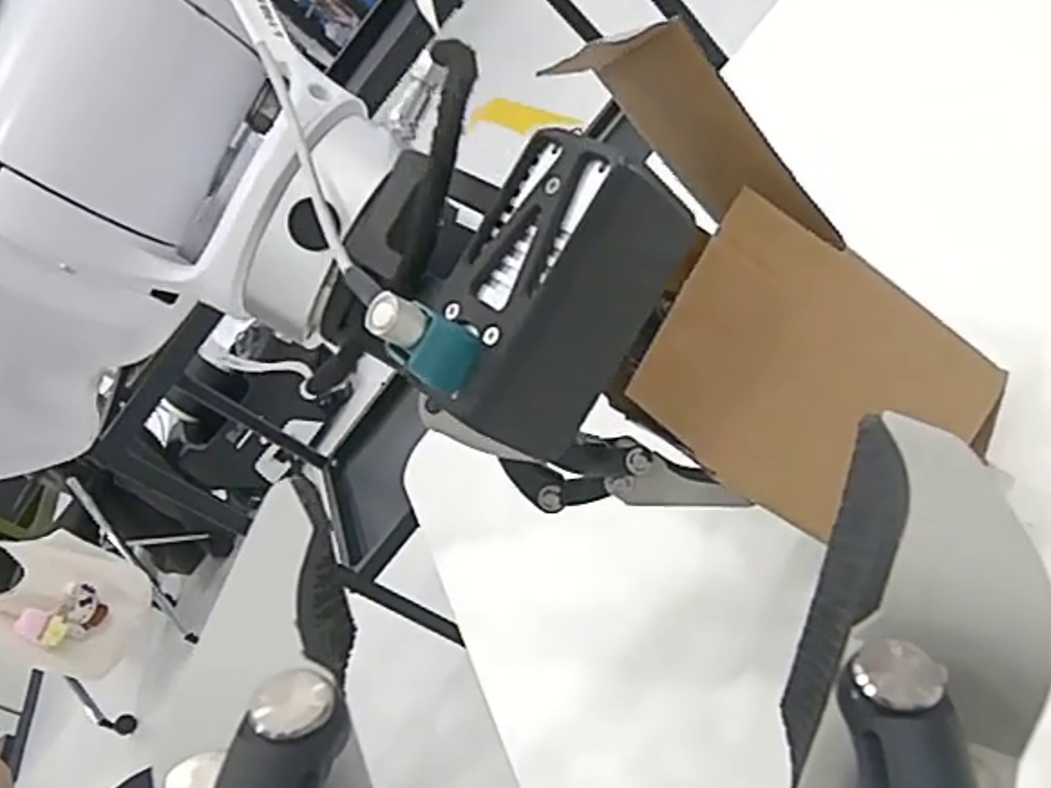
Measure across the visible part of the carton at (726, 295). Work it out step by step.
Physical span ≈ 8.4 cm
Edges: (624, 390), (821, 209)
Span in pixels = √((821 − 624)² + (390 − 209)²) = 268 px
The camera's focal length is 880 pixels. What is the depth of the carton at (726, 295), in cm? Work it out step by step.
Distance = focal length × physical span ÷ span in pixels = 880 × 8.4 ÷ 268 = 27.6 cm
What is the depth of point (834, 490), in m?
0.287
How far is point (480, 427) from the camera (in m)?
0.188
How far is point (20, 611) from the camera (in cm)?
181.3
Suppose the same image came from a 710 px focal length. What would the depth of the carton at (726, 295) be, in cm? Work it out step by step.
Distance = focal length × physical span ÷ span in pixels = 710 × 8.4 ÷ 268 = 22.3 cm
